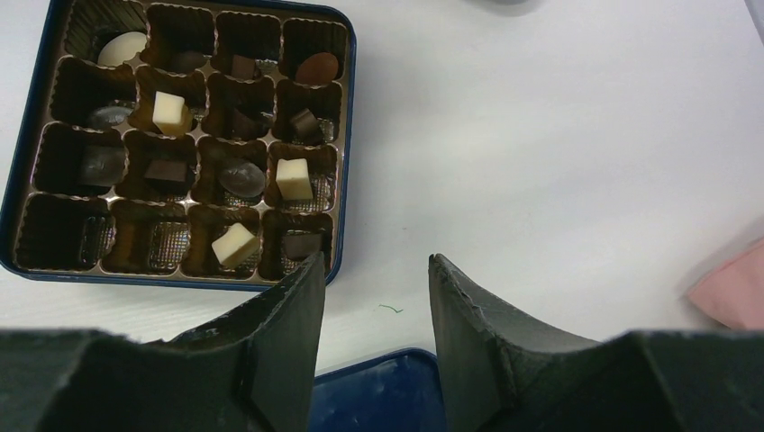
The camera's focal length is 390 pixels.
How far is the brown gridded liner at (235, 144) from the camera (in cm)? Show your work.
Actual span: about 17.6 cm
Endpoints: (37, 132), (343, 151)
Span in pixels = sqrt((343 - 37)^2 + (151 - 132)^2) = 307 px
Distance from the camera = focal length * actual span / span in pixels = 390 * 17.6 / 307 = 22.4 cm
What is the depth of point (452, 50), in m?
0.320
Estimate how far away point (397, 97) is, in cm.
30.8
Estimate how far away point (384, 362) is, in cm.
26.6
